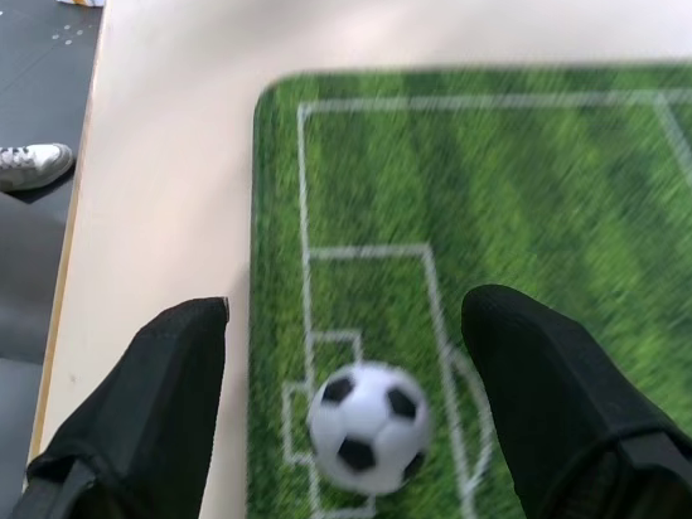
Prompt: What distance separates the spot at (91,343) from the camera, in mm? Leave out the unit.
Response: 124

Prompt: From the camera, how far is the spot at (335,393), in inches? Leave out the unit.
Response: 4.1

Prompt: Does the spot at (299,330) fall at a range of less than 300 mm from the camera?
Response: yep

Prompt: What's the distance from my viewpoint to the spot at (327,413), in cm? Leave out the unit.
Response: 10.1

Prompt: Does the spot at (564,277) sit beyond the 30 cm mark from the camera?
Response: nope

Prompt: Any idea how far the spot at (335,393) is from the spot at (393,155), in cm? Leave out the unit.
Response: 7.6

